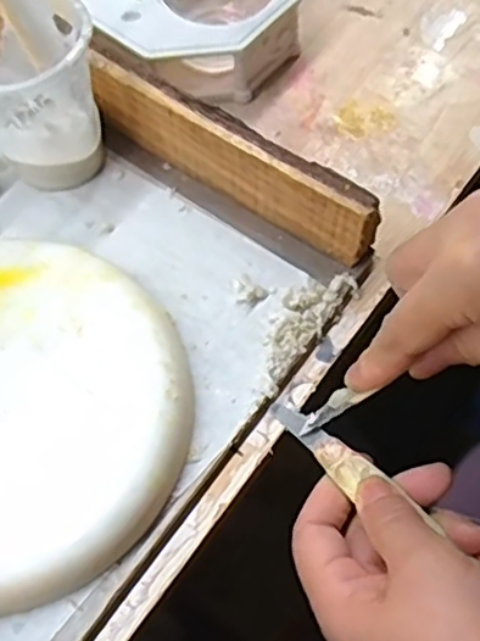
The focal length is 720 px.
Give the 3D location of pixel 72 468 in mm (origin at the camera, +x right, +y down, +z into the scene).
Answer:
(-66, 59, 280)

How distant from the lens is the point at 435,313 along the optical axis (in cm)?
24.9

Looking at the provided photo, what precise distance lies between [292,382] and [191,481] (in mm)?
65

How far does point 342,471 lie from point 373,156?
172 mm

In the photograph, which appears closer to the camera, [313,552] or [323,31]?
[313,552]

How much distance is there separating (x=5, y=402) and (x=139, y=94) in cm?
15.7

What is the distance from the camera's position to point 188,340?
32.6cm

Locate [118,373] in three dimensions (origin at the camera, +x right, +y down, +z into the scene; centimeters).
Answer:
(-5.1, 2.2, 29.8)

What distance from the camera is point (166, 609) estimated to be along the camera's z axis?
55.4cm

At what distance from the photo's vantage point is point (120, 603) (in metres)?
0.280

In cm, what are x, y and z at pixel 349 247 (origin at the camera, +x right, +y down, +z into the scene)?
(5.0, -3.3, 33.1)

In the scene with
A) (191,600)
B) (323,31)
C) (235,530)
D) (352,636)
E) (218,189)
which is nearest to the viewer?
(352,636)

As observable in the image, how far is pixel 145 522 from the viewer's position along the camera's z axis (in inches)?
10.97

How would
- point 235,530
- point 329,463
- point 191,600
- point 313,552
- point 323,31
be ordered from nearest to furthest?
point 313,552 → point 329,463 → point 323,31 → point 191,600 → point 235,530

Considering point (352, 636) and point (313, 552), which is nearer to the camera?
point (352, 636)

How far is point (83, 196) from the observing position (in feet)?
1.205

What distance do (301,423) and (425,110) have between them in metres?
0.194

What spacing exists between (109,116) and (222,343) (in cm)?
13.6

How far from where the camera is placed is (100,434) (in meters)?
0.286

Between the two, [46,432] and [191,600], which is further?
[191,600]

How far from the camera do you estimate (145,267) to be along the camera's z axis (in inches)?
13.60

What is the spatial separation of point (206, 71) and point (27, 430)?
22.9 cm

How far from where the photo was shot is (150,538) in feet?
0.938
